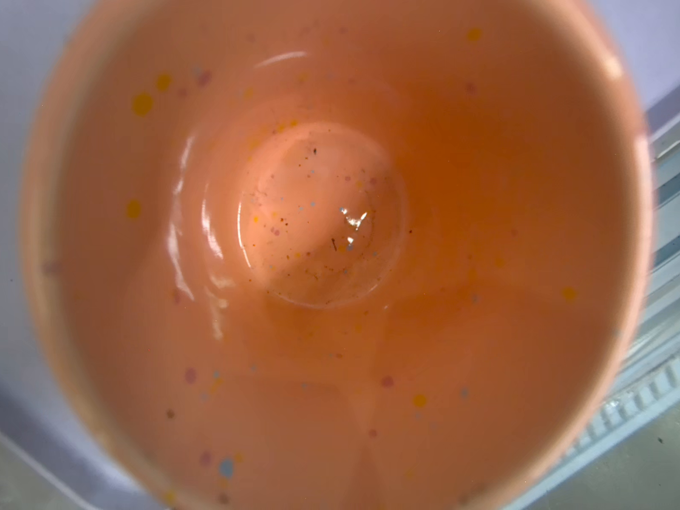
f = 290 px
how much farther point (616, 417) is than point (304, 222):
7.0 centimeters
point (383, 395) → point (77, 451) length:
16.5 centimeters
closest between point (77, 451) and point (324, 216):
point (324, 216)
further back: point (383, 395) or point (661, 423):
point (661, 423)
point (651, 338) depth value:
17.3 centimeters
distance point (324, 216) to point (304, 222):
0.9 centimeters
point (616, 417) to point (661, 423) straight line:
3.0 centimeters
